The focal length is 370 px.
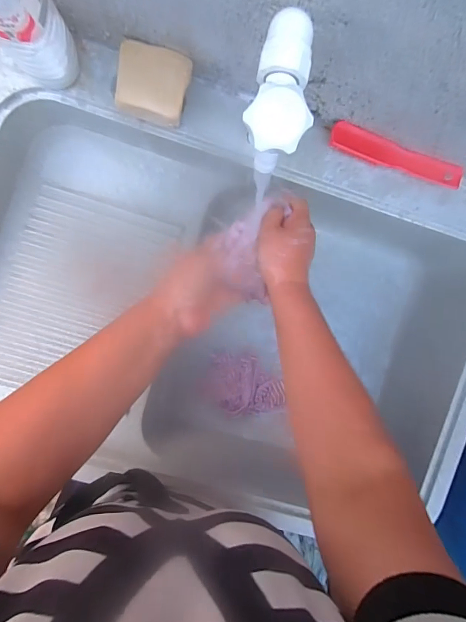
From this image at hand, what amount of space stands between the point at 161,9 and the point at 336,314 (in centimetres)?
57.7

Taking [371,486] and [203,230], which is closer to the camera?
[371,486]

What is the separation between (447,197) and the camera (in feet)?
1.73

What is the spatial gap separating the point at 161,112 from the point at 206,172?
0.439 feet

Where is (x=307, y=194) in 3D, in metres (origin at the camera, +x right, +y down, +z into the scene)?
(0.143, -0.227, 0.702)

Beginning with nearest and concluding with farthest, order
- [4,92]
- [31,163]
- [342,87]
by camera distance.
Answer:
[342,87] → [4,92] → [31,163]

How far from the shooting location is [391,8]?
28.7cm

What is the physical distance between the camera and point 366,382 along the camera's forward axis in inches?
29.67

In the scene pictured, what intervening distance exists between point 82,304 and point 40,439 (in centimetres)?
29.4

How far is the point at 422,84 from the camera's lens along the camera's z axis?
14.47 inches

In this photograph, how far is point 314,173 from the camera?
0.51 meters

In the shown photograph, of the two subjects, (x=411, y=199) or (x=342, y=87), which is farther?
(x=411, y=199)

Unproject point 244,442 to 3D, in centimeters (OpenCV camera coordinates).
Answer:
(2.1, 24.1, 69.7)

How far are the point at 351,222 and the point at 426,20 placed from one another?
1.453 feet

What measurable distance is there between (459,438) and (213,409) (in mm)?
410

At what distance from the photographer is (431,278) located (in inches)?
26.74

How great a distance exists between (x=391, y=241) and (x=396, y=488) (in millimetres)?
513

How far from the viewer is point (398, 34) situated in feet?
1.02

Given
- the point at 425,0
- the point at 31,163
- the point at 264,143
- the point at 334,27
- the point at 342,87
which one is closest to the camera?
the point at 264,143

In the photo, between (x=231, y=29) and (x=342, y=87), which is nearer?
(x=231, y=29)

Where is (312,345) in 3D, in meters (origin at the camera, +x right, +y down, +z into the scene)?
(0.088, 0.037, 0.415)

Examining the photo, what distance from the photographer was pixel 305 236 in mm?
453

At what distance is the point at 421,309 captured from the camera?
2.291 ft
